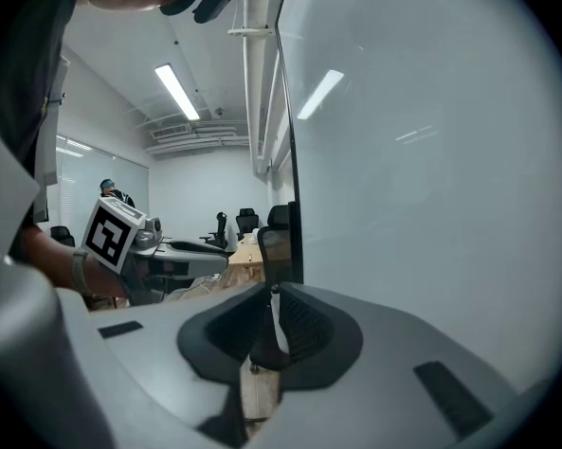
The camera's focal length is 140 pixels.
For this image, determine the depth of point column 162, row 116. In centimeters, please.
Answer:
Approx. 185.1 cm
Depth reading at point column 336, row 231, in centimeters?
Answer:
Approx. 15.5 cm
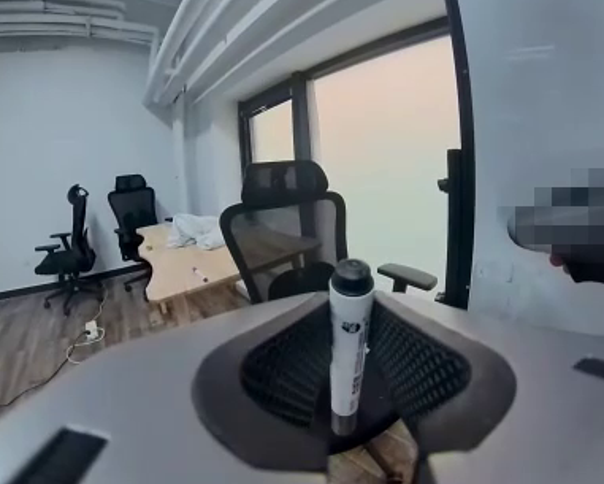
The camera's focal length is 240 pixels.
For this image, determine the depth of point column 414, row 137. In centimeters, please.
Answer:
Approx. 98.2 cm
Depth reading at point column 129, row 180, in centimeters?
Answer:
Approx. 206.0 cm
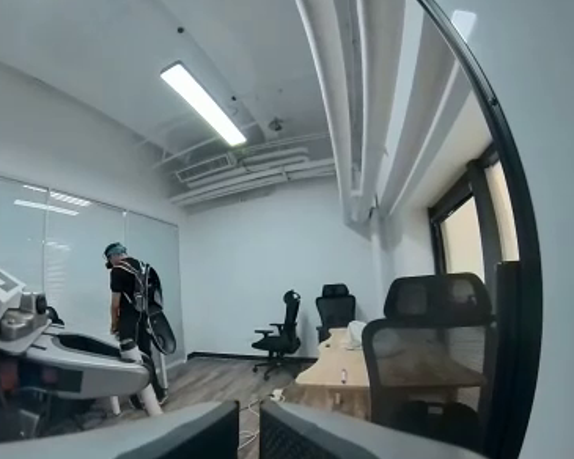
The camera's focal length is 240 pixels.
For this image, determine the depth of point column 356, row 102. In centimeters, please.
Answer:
Approx. 171.8 cm
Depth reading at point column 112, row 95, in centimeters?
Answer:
Approx. 203.4 cm
